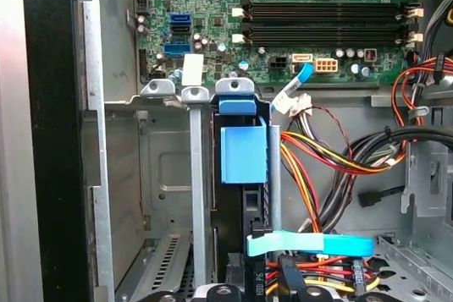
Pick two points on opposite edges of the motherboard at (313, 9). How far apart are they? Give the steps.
Physical span ≈ 23.5 cm
Edge pixels: (135, 9), (419, 9)
Apparent span = 419 - 135 = 284 px
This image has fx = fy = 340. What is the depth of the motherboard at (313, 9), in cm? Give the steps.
Distance = focal length · physical span / apparent span = 340 · 23.5 / 284 = 28.1 cm
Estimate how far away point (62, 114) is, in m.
0.131
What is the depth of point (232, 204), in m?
0.158
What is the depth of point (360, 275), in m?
0.156
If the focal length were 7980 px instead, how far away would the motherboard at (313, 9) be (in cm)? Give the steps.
Distance = focal length · physical span / apparent span = 7980 · 23.5 / 284 = 660.3 cm
